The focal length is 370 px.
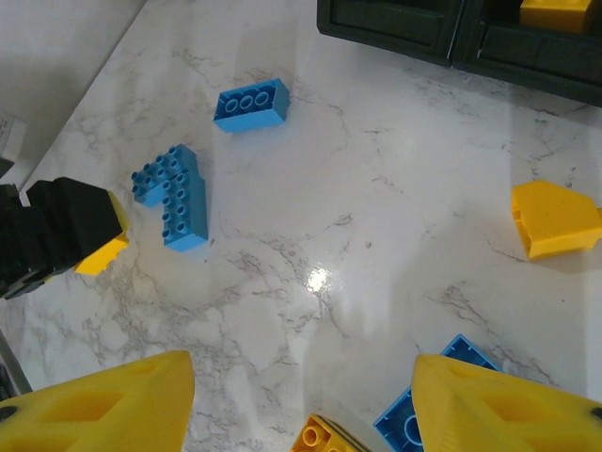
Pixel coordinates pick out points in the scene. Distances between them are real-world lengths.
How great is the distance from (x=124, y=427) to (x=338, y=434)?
16.4 centimetres

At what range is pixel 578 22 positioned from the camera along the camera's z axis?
0.196 metres

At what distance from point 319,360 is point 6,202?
219 millimetres

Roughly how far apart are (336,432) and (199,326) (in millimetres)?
134

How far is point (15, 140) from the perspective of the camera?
10.91 inches

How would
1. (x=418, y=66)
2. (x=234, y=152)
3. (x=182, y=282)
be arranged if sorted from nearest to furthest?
1. (x=418, y=66)
2. (x=182, y=282)
3. (x=234, y=152)

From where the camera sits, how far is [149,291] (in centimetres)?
32.3

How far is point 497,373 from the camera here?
0.254 ft

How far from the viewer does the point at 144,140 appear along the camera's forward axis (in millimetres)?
407

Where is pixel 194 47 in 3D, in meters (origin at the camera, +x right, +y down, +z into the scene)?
(-0.124, -0.211, 0.428)

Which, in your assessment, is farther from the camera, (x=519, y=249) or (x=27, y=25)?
(x=27, y=25)

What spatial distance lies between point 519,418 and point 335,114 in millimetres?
259

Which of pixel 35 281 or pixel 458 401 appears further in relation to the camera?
pixel 35 281

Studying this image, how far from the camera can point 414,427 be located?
18.0 cm

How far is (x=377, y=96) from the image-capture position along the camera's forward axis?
11.10 inches

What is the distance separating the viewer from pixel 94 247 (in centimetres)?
25.8

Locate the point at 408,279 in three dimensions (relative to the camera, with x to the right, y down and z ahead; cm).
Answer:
(6.5, 3.0, 22.4)

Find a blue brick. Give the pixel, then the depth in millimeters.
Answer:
(401, 420), 183 millimeters
